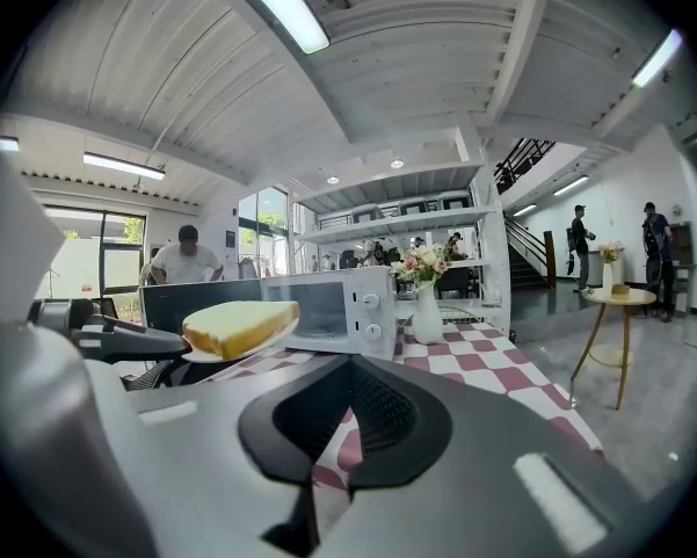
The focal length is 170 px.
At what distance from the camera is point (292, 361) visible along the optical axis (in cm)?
47.8

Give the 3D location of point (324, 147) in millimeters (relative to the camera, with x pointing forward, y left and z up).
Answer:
(2095, 355, 1832)

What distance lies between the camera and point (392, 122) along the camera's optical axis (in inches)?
67.90

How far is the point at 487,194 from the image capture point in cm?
120.7

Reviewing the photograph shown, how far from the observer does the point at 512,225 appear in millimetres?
3883

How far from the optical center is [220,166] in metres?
2.11

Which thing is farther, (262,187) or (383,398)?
(262,187)

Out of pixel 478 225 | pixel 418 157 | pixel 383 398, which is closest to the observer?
pixel 383 398

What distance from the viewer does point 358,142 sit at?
192.4cm

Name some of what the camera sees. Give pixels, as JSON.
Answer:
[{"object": "food", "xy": [239, 325]}]

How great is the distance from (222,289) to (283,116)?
225.4 centimetres

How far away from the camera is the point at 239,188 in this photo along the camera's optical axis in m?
2.74

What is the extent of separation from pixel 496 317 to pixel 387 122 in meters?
2.51

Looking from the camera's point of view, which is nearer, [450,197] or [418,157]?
[450,197]

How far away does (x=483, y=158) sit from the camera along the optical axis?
105.8 centimetres

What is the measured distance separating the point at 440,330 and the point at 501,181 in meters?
6.29

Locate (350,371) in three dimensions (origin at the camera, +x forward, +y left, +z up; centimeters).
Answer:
(10.0, -0.1, -5.7)

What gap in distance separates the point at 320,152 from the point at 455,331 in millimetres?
2638
